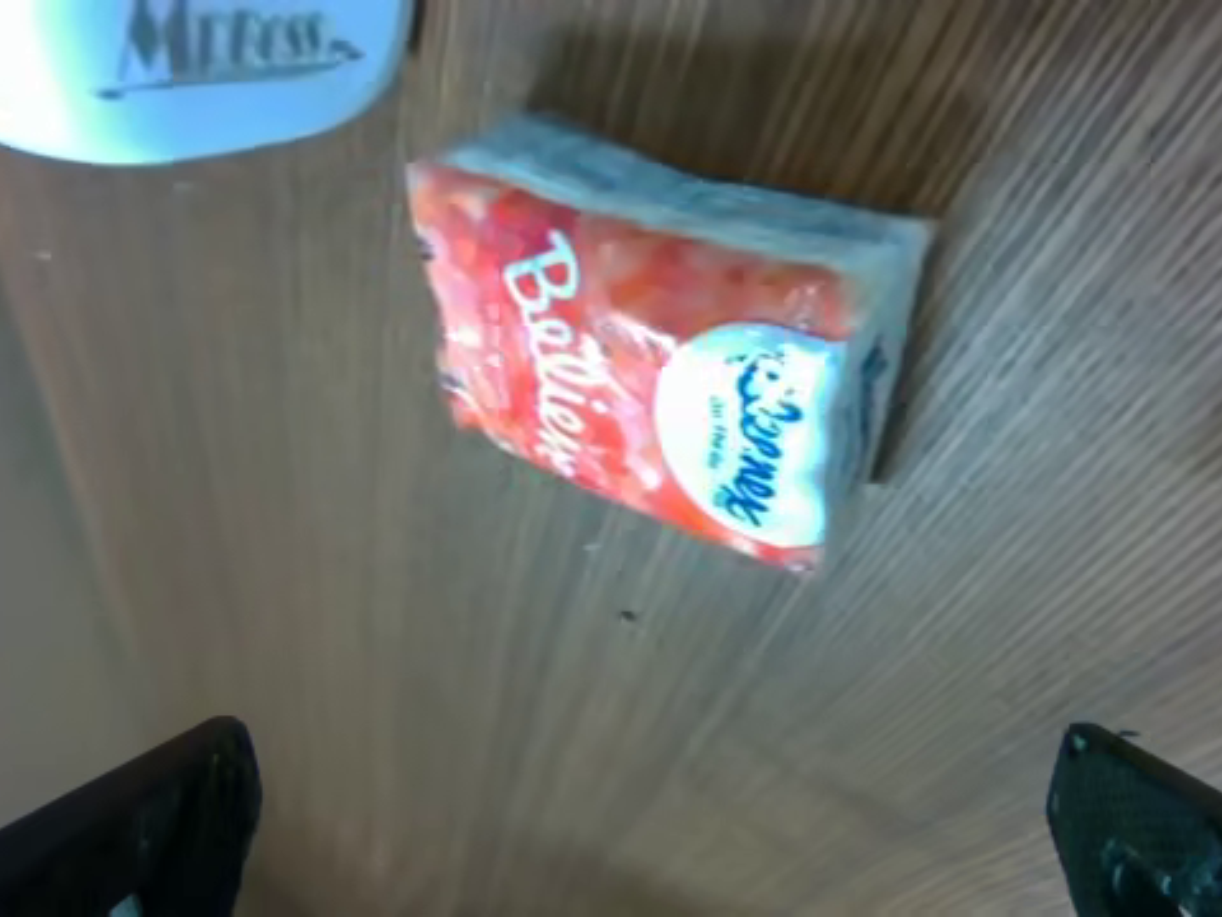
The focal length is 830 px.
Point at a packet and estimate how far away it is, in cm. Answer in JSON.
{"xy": [663, 345], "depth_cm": 10.6}
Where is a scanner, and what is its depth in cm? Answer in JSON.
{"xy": [128, 62], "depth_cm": 10.8}
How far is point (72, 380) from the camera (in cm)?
30.2
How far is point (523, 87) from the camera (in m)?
0.137
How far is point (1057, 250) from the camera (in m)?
0.109
